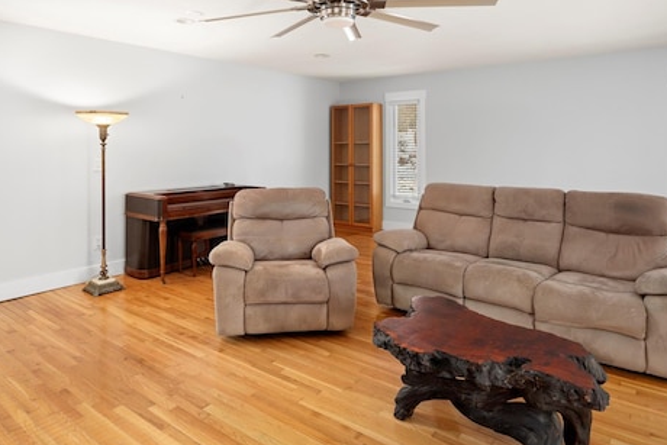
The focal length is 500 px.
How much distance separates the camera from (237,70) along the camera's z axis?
6.44 metres

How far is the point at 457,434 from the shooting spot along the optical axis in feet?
7.56

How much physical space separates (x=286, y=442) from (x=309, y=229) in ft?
6.68

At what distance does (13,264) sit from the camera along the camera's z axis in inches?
173

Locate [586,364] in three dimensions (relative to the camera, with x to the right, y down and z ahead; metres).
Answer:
(1.01, 0.57, 2.03)

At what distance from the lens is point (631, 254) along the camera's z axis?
3.38 meters

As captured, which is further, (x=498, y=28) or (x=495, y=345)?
(x=498, y=28)

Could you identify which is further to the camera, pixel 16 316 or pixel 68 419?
pixel 16 316

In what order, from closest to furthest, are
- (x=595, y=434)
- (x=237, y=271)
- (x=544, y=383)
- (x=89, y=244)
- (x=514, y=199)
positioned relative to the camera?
(x=544, y=383) → (x=595, y=434) → (x=237, y=271) → (x=514, y=199) → (x=89, y=244)

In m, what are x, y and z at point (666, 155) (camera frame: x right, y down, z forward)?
(3.62, -0.72, 5.63)

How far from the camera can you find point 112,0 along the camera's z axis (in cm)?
369

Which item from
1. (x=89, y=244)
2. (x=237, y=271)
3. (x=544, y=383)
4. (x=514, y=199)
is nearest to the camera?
(x=544, y=383)

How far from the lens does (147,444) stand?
7.14ft

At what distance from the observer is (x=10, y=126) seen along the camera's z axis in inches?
169

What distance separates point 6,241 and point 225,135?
283 centimetres

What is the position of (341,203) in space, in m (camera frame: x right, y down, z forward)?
(0.12, -0.31, 8.29)

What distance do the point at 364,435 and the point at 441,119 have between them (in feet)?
18.7

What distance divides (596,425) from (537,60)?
16.5 ft

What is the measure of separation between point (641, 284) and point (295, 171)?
5327mm

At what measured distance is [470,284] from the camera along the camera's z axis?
3.55 m

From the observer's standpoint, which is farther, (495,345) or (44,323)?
(44,323)

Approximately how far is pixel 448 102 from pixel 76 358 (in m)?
5.79

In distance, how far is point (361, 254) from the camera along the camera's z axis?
6.38m
